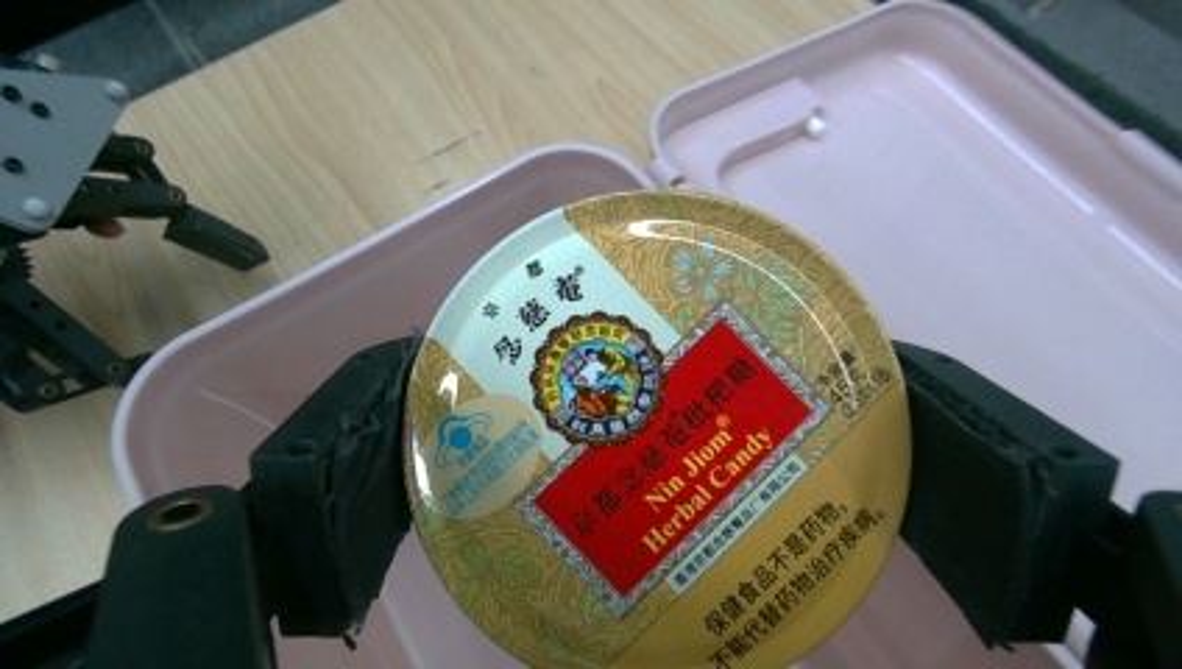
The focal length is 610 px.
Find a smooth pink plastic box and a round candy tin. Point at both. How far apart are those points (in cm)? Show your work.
Smooth pink plastic box: at (991, 204), depth ≈ 22.3 cm
Round candy tin: at (659, 439), depth ≈ 7.6 cm
Difference across the image ≈ 15.3 cm
Depth difference = 22.3 − 7.6 = 14.7 cm
Straight-line distance = √(difference across the image² + depth difference²) = √(15.3² + 14.7²) = 21.2 cm
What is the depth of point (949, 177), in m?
0.23
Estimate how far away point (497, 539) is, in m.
0.08
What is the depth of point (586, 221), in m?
0.08
